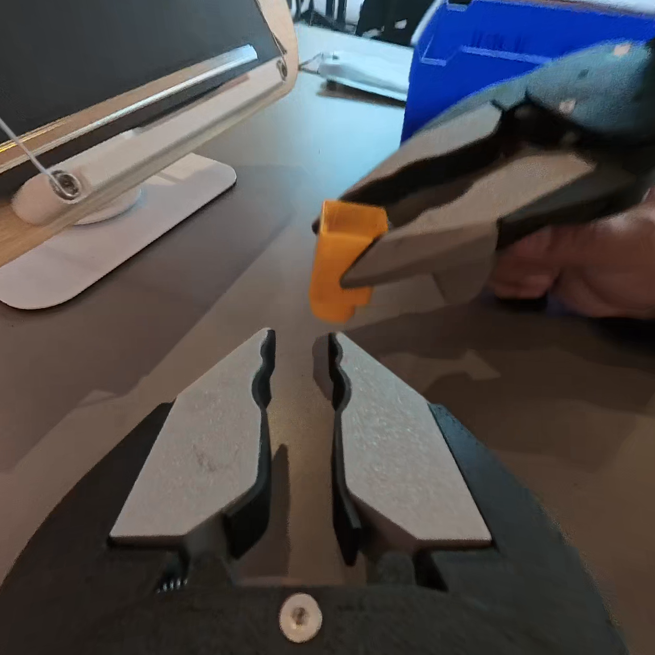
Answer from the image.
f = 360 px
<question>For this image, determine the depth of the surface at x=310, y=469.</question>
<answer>0.172 m.</answer>
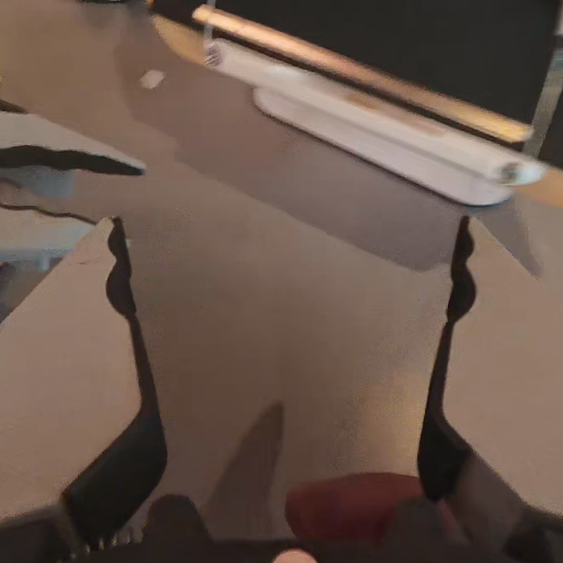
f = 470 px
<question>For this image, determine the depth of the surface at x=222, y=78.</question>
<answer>0.415 m.</answer>
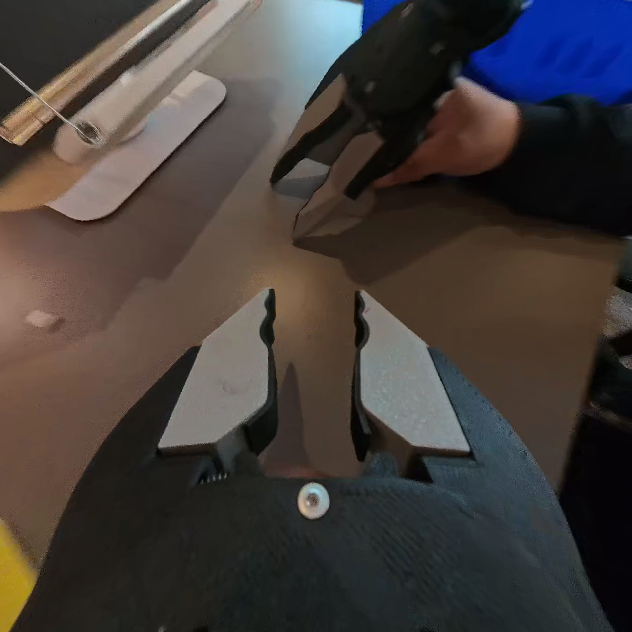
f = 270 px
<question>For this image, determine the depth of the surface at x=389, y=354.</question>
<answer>0.090 m.</answer>
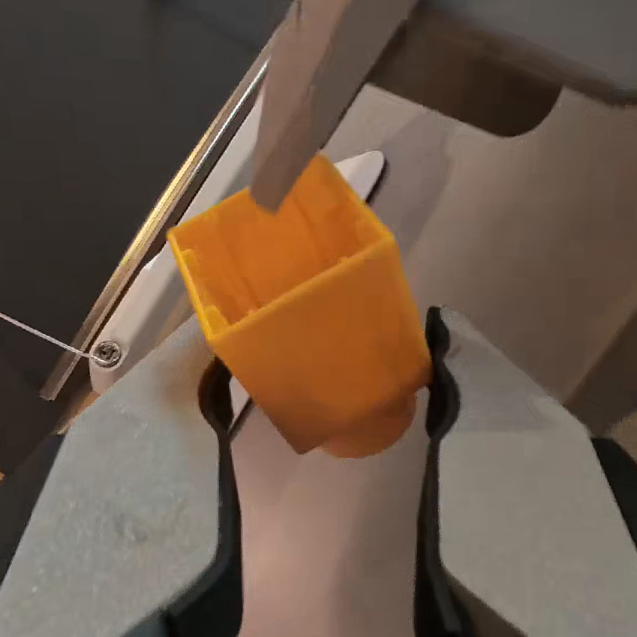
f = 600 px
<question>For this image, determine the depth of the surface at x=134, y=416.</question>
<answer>0.097 m.</answer>
